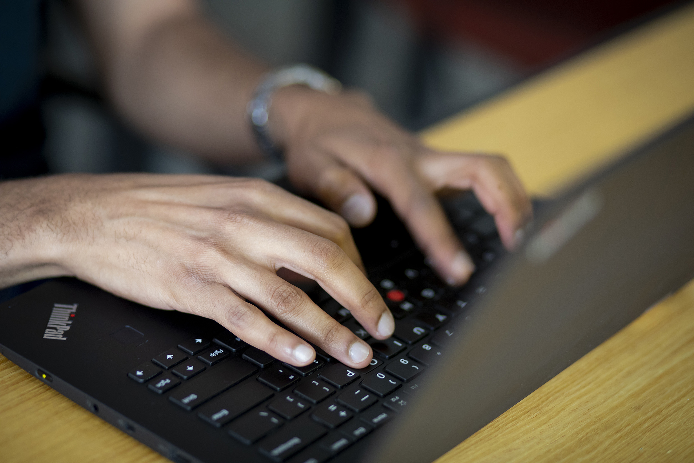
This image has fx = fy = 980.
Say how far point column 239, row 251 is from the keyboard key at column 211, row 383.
Approx. 3.2in.

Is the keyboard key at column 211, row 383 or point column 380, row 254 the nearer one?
The keyboard key at column 211, row 383.

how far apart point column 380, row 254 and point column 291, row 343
Approx. 5.1in.

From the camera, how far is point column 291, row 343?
Approx. 18.9in.

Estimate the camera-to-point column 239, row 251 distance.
Approx. 20.5in.

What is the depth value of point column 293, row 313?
Approx. 19.6in.

